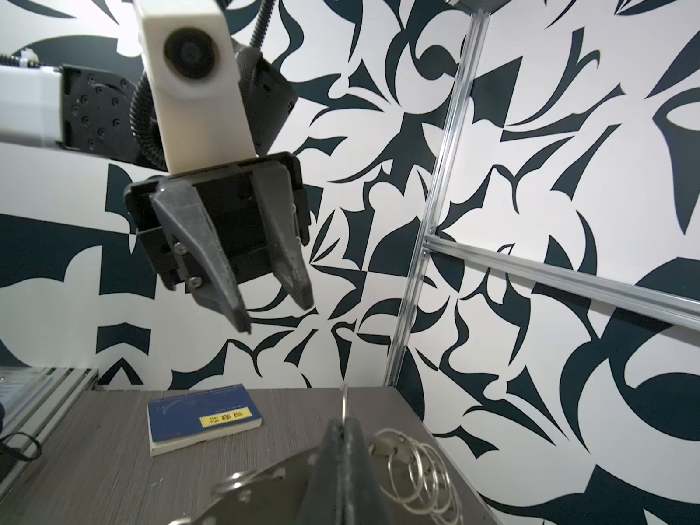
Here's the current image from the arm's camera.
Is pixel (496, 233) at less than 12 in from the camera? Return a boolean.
false
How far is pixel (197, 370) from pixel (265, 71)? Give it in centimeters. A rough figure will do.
68
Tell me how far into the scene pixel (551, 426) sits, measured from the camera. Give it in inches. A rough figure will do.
19
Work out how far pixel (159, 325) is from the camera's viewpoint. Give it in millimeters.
651
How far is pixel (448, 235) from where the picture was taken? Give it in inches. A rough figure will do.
30
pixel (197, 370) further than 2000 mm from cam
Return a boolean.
false
